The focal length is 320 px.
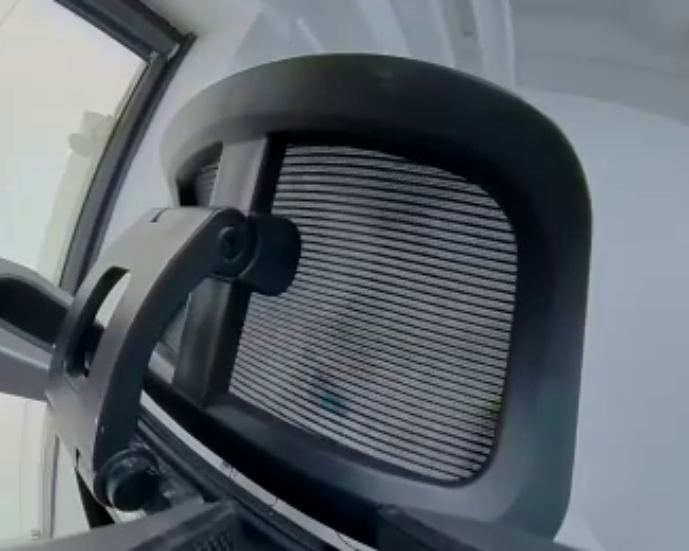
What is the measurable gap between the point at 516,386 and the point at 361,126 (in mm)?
107

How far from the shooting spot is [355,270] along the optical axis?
0.393 ft

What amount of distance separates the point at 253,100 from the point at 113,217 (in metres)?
0.84

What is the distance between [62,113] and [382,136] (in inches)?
42.74

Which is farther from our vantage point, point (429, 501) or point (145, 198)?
point (145, 198)

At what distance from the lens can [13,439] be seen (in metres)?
0.55

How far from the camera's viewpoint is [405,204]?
0.395ft

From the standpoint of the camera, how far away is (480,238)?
0.12m

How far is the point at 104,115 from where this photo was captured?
30.39 inches

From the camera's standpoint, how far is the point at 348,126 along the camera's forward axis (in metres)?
0.12

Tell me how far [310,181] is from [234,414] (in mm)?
94

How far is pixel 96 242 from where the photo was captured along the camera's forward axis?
72.4 centimetres

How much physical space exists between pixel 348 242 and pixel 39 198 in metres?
1.01

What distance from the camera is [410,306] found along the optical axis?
0.11 m

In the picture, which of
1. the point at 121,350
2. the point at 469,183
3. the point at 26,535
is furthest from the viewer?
the point at 26,535

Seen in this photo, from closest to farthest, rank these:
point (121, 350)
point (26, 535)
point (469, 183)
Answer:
point (121, 350), point (469, 183), point (26, 535)

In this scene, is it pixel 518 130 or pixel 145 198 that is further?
pixel 145 198

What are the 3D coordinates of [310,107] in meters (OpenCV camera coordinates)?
(-0.012, -0.065, 0.121)

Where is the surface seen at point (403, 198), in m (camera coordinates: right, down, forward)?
(0.022, -0.029, 0.121)

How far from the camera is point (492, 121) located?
4.30 inches

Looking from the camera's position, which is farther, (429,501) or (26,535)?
(26,535)

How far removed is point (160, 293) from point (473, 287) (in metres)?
0.11

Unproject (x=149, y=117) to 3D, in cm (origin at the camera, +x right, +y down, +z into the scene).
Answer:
(-52.9, -47.5, 80.6)
